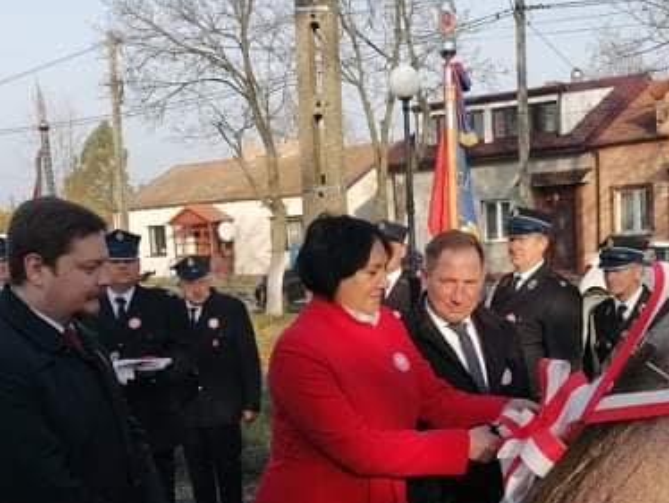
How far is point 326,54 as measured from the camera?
29.4ft

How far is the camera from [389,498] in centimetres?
289

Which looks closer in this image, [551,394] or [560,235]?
[551,394]

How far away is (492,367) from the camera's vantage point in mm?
3901

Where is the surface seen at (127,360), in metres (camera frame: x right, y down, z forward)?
(-1.22, 0.65, 6.09)

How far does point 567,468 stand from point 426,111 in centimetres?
2864

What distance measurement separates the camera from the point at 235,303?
22.9ft

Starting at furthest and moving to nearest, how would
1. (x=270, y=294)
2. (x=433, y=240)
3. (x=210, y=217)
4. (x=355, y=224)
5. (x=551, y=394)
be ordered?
1. (x=210, y=217)
2. (x=270, y=294)
3. (x=433, y=240)
4. (x=355, y=224)
5. (x=551, y=394)

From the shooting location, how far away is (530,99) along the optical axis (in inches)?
1368

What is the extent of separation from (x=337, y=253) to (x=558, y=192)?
31.7 meters

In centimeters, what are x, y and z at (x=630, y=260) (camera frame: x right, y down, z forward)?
(162, 5, 559)

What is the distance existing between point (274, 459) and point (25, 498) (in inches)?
27.2

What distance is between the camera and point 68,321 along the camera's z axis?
297cm

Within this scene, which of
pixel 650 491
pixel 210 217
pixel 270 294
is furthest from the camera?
pixel 210 217

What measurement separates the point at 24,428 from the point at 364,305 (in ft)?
3.23

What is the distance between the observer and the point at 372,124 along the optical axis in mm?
30639

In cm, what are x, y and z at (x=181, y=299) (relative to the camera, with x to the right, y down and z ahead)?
(-100, 32, 676)

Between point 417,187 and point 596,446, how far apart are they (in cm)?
3292

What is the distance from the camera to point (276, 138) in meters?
33.9

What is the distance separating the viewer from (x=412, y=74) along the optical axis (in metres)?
12.3

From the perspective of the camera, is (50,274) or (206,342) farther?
(206,342)

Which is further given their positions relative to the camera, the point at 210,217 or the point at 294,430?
the point at 210,217

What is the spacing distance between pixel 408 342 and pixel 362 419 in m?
0.49
